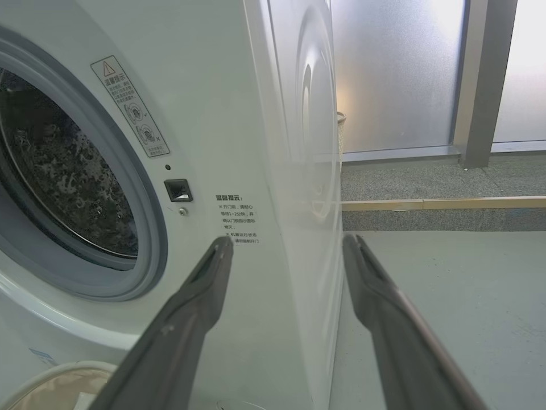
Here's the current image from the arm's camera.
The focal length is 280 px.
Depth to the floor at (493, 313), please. 0.613 metres.
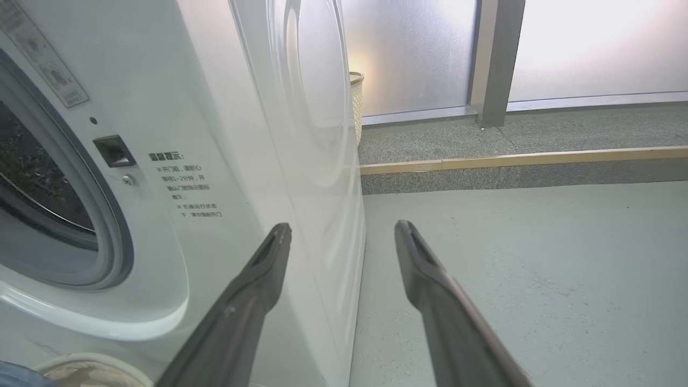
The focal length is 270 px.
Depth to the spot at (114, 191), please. 0.202 metres.
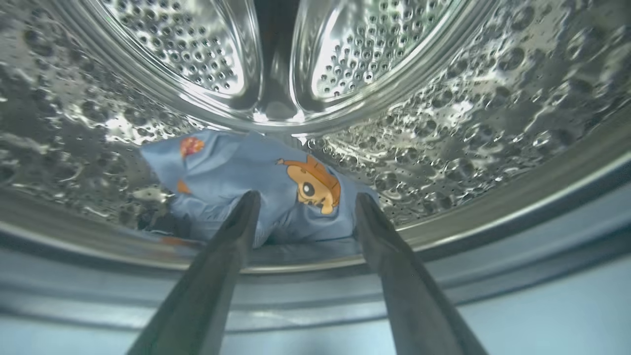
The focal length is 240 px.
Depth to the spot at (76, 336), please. 0.107 metres.
